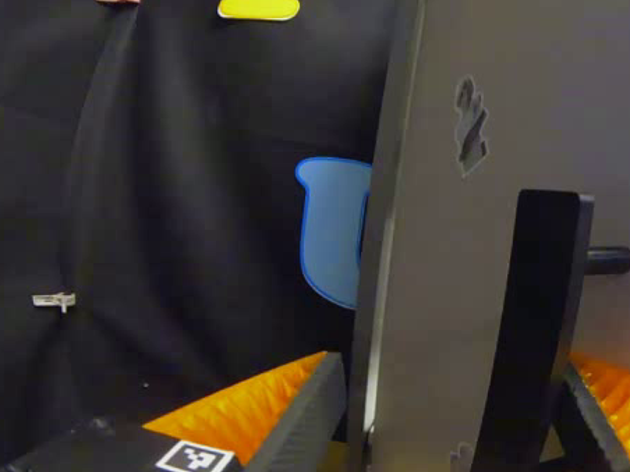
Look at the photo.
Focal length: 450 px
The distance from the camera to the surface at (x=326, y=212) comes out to 33 in.
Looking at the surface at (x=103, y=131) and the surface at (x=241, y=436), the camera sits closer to the surface at (x=241, y=436).
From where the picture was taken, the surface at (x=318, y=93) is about 31 in away.
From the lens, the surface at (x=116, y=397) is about 40 in away.
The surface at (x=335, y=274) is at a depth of 33 in.
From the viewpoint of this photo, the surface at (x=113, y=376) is 39 in away.
